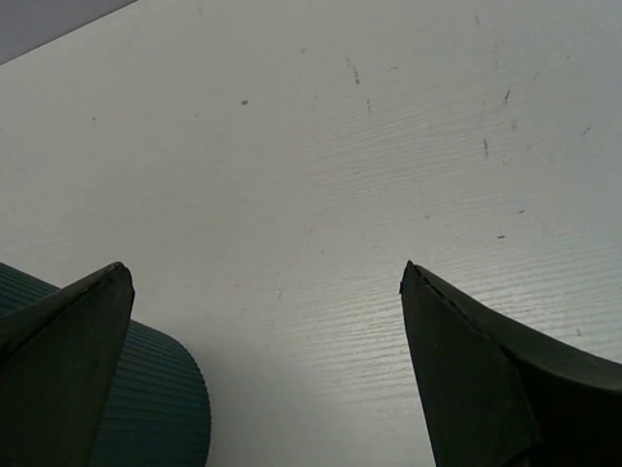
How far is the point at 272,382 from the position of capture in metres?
0.366

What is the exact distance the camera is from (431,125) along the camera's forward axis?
38.9 cm

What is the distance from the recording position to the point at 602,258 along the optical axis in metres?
0.310

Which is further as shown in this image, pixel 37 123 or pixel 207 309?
pixel 37 123

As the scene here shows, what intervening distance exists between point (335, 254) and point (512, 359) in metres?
0.300

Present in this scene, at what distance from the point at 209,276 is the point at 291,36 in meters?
0.246

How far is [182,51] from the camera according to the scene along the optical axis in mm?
542

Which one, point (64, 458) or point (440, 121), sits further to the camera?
point (440, 121)

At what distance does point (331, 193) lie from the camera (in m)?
0.403

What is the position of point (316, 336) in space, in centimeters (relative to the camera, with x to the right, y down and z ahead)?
(0.3, 7.4, 36.5)

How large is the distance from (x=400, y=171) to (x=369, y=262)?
7.5cm

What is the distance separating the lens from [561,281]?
31.4cm

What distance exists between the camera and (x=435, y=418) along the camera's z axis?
4.70 inches

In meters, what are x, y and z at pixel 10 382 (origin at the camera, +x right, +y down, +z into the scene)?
(-0.051, 0.025, 0.083)

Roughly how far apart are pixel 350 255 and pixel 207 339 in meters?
0.134

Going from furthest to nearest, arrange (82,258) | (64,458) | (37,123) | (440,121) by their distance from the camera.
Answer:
1. (37,123)
2. (82,258)
3. (440,121)
4. (64,458)

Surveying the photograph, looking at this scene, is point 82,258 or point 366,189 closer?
point 366,189

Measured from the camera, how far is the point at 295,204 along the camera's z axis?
0.413m

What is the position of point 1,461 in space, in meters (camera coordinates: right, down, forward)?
(-0.051, 0.038, 0.080)

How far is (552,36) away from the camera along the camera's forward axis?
37.5cm

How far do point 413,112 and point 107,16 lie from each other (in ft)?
1.500

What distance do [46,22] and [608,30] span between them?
25.38 inches

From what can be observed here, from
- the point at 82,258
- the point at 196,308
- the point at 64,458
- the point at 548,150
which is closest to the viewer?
the point at 64,458
